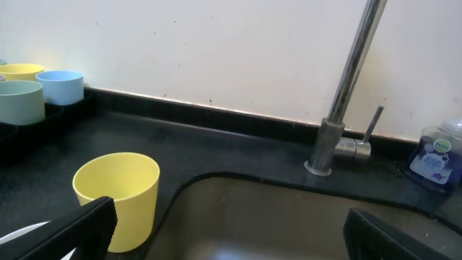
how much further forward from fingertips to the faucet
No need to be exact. 265 mm
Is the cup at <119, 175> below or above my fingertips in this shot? above
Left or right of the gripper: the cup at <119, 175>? left
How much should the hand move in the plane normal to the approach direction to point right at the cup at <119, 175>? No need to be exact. left 125 mm / down 90 mm
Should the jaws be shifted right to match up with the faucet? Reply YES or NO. YES
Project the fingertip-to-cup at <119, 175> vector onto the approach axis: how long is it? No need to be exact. 135 mm
